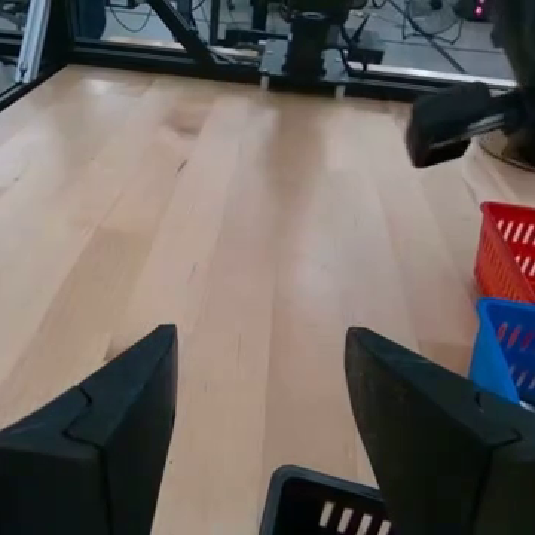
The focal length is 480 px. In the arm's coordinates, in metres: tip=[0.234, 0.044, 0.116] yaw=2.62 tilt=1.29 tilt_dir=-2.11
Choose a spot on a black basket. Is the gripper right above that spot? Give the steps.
Black basket: at (320, 504)
Going straight down, the gripper lands: below the picture
Gap right in the picture ≈ 0.030 m
Gap up in the picture ≈ 0.009 m
Picture right, in the arm's axes = (cos(yaw), sin(yaw)) = (cos(2.62), sin(2.62)) = (-0.867, 0.498)
Picture up, in the arm's axes = (-sin(yaw), cos(yaw)) = (-0.498, -0.867)
Move = gap right × picture right + gap up × picture up = 0.030 × (-0.867, 0.498) + 0.009 × (-0.498, -0.867) = (-0.030, 0.007) m
Target = tip + move = (0.234, 0.044) + (-0.030, 0.007) = (0.204, 0.051) m
Distance to move = √((-0.030)² + 0.007²) = 0.031 m
Lined up (within 0.02 m)? 0.031 ≥ 0.02, so no
